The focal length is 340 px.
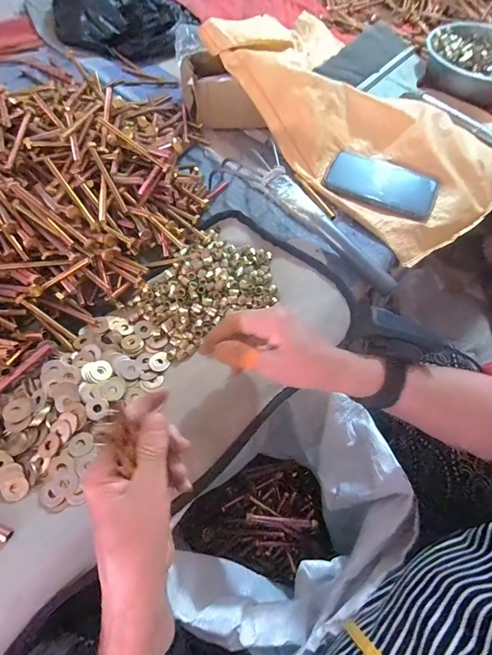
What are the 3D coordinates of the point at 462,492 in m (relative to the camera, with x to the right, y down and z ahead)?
(0.239, 0.182, 0.373)

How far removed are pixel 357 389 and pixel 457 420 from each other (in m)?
0.108

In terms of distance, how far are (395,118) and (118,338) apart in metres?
0.536

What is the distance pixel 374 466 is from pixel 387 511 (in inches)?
2.03

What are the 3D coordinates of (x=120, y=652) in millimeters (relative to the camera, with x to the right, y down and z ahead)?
(-76, 199, 206)

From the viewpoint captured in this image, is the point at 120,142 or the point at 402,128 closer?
the point at 120,142

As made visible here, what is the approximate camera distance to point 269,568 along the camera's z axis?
1.833 feet

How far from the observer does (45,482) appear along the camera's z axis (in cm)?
30.3

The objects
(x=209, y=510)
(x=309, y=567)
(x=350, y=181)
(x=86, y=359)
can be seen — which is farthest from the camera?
(x=209, y=510)

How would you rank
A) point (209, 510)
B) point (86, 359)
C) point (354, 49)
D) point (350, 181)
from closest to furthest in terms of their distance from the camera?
1. point (86, 359)
2. point (350, 181)
3. point (209, 510)
4. point (354, 49)

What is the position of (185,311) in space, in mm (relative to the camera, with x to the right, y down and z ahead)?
(-70, -19, 392)

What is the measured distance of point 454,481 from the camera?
379 mm

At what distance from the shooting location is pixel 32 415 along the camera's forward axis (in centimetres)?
31.9

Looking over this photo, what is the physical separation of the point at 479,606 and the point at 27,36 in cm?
110.1

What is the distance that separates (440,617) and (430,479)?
16.7cm

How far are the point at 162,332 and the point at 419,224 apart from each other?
383 mm

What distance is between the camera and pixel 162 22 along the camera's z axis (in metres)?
0.683

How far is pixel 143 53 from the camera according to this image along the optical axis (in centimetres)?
68.6

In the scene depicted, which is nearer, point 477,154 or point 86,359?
point 86,359

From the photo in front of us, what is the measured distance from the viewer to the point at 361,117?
53.9 centimetres

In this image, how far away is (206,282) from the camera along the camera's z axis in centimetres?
39.8

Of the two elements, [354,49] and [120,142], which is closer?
[120,142]

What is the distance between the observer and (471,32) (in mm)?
643
